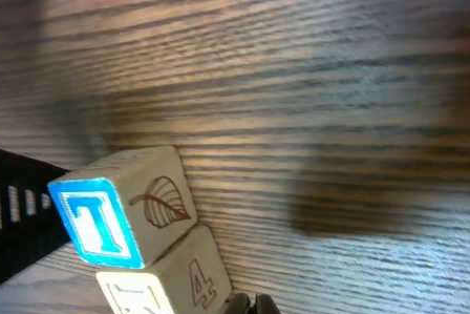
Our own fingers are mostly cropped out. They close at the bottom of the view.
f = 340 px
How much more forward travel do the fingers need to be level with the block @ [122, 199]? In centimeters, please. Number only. 1.4
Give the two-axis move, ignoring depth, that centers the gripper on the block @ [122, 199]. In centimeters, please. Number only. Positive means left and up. 3.6, 2.8
